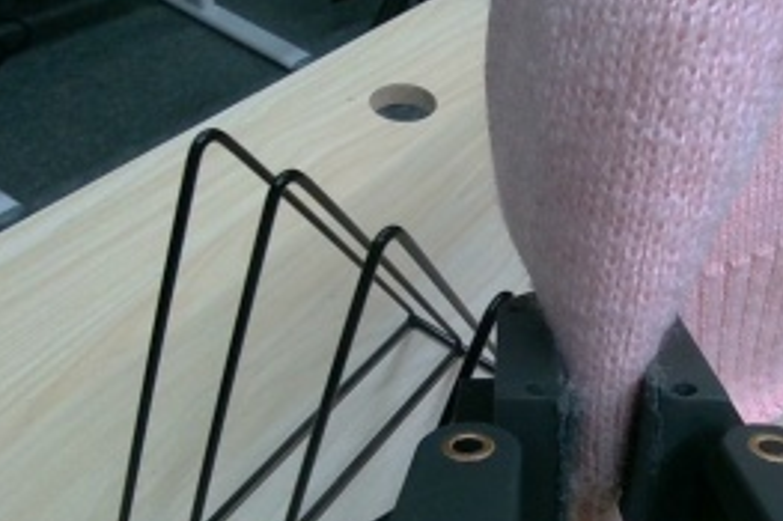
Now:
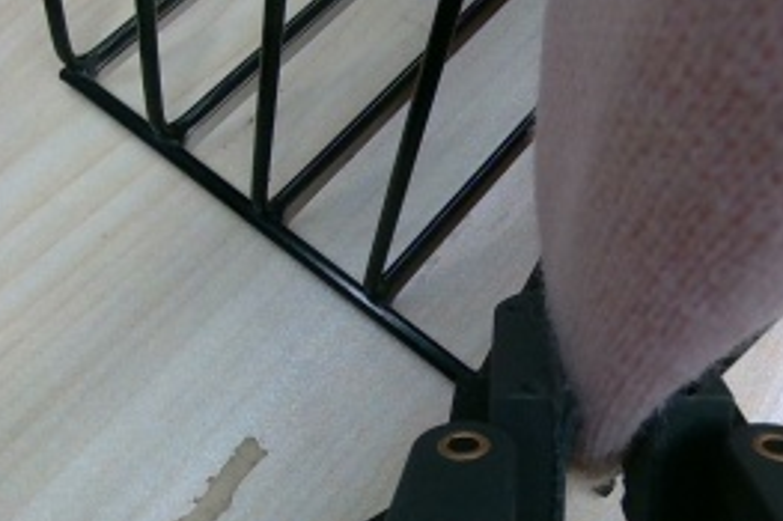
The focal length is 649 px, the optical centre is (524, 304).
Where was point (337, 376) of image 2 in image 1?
out of view
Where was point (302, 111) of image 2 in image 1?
out of view
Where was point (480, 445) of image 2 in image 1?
on the gripper
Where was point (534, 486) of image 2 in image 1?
on the gripper
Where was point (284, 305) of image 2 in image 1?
out of view
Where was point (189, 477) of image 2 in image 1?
out of view
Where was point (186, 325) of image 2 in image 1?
out of view
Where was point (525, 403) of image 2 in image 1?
on the gripper
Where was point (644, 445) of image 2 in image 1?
on the gripper
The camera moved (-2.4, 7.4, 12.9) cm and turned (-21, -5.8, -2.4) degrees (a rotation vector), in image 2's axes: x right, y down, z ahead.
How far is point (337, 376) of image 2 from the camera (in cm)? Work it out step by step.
Same point in image 1: out of view, so can't triangulate
Depth by eye: about 14.3 cm
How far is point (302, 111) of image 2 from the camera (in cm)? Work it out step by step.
Same point in image 1: out of view, so can't triangulate
Depth by eye: about 16.2 cm
